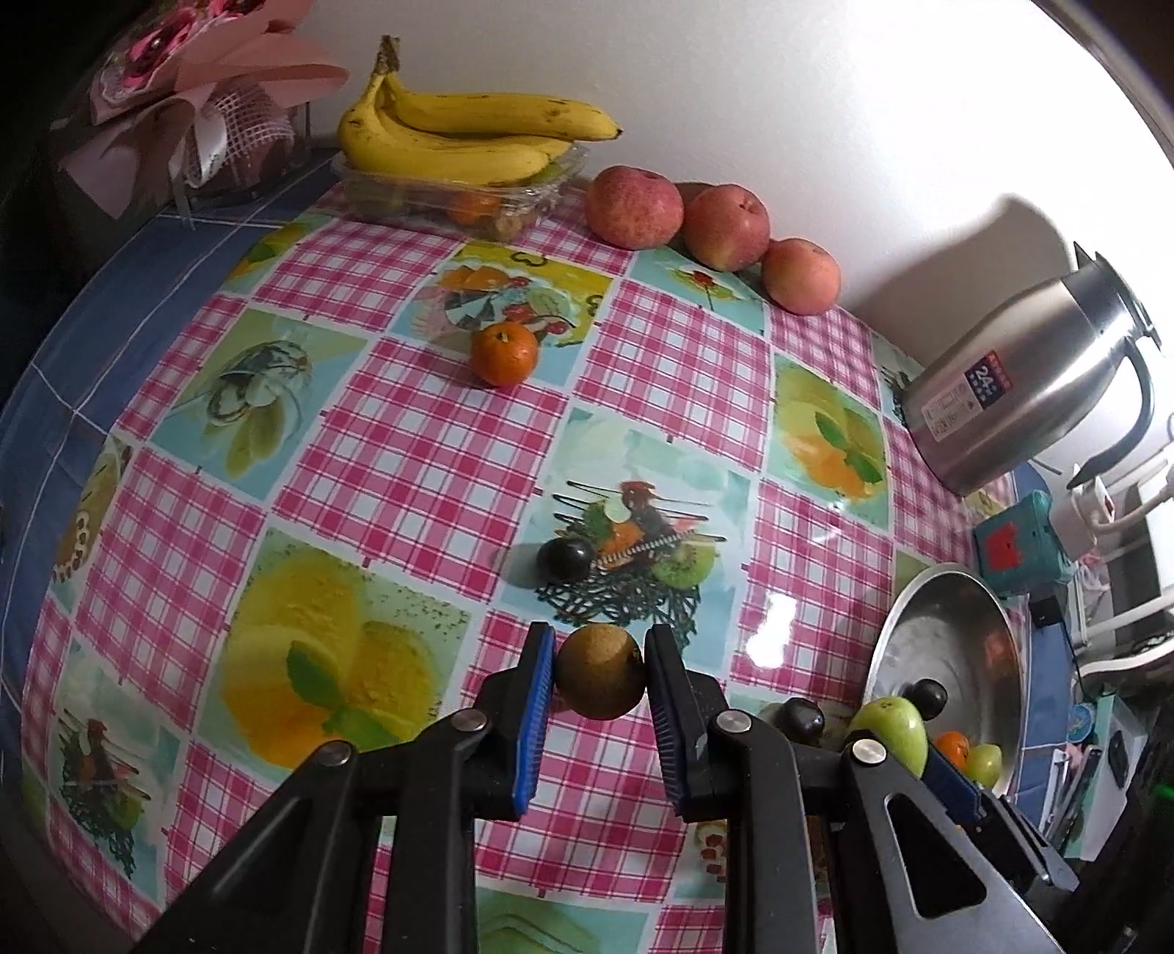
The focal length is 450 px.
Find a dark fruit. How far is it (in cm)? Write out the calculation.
Location: (564, 558)
Opposite edges: (536, 559), (593, 559)
Span in pixels = 593 - 536 = 57 px
Actual span ≈ 2.5 cm
Distance from the camera = focal length · actual span / span in pixels = 450 · 2.5 / 57 = 19.7 cm
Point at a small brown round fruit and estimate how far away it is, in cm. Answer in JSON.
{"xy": [596, 667], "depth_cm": 10.9}
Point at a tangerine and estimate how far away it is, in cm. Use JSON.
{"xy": [503, 352], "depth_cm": 21.8}
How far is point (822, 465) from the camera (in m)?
0.28
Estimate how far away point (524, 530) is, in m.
0.22
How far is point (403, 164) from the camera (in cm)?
22.4
